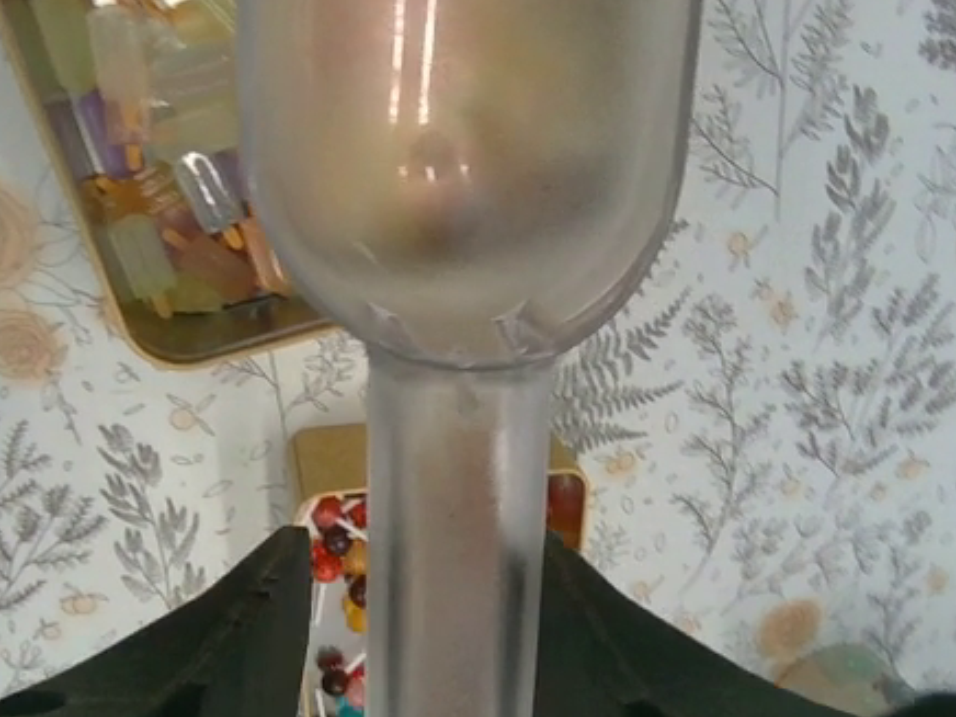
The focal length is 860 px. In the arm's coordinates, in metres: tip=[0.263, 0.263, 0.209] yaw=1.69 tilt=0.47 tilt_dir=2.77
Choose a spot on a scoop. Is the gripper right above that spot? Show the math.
Scoop: at (463, 69)
Going straight down, the gripper lands at: (416, 546)
Gap right in the image ≈ 0.002 m
Gap up in the image ≈ 0.077 m
Image right, in the arm's axes = (cos(yaw), sin(yaw)) = (cos(1.69), sin(1.69)) = (-0.119, 0.993)
Image up, in the arm's axes = (-sin(yaw), cos(yaw)) = (-0.993, -0.119)
Move = gap right · image right + gap up · image up = 0.002 · (-0.119, 0.993) + 0.077 · (-0.993, -0.119) = (-0.077, -0.007) m
New position = tip + move = (0.263, 0.263) + (-0.077, -0.007) = (0.186, 0.256) m
Distance to move = √((-0.077)² + (-0.007)²) = 0.077 m
Lined up (within 0.02 m)? 0.077 ≥ 0.02, so no
